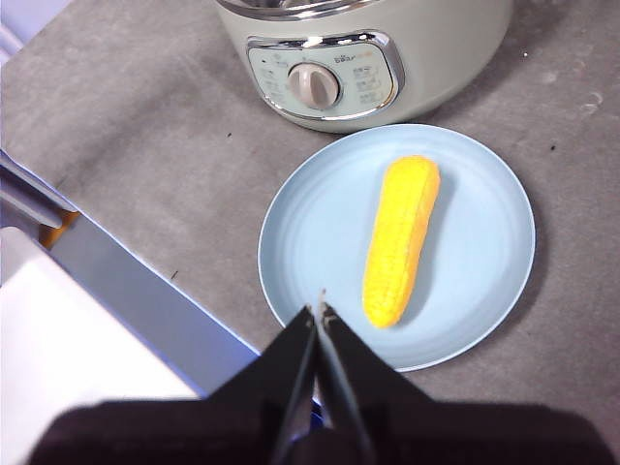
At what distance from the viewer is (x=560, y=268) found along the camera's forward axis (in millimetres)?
295

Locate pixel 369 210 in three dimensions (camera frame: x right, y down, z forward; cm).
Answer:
(4.2, -1.7, 35.6)

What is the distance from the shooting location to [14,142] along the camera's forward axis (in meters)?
0.569

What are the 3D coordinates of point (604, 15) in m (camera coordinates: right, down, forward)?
(0.252, -0.190, 0.382)

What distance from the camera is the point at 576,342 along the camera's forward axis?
271 millimetres

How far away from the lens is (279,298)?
325 millimetres

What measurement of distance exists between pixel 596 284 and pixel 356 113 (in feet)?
0.682

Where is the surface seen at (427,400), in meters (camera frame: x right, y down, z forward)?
(0.020, 0.031, 0.079)

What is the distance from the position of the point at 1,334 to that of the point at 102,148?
0.724 ft

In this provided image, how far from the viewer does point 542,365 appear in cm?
27.1

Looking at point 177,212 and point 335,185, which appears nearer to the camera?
point 335,185

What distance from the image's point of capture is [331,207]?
1.205ft

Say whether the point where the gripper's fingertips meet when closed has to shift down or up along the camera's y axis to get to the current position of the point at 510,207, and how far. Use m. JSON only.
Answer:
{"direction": "up", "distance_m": 0.042}

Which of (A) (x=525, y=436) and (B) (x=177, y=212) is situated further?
(B) (x=177, y=212)

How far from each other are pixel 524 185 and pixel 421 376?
0.163 m

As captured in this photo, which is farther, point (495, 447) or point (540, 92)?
point (540, 92)

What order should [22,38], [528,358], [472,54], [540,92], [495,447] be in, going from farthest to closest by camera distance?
[22,38]
[540,92]
[472,54]
[528,358]
[495,447]

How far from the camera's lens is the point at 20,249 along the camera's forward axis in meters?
0.474

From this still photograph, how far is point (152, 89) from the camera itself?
0.534m

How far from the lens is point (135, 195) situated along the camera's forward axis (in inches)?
17.88

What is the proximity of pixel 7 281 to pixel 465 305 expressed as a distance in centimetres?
45.1

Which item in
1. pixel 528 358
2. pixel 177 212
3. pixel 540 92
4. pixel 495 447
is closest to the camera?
pixel 495 447

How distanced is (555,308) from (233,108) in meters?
0.359

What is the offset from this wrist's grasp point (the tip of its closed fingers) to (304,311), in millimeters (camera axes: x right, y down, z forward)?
(-4, -3, -12)

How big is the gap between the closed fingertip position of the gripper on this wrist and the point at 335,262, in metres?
0.208

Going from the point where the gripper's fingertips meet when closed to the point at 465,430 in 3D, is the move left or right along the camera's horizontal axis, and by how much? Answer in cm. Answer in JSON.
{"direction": "right", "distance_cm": 1.8}

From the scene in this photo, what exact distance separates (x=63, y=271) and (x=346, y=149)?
308 millimetres
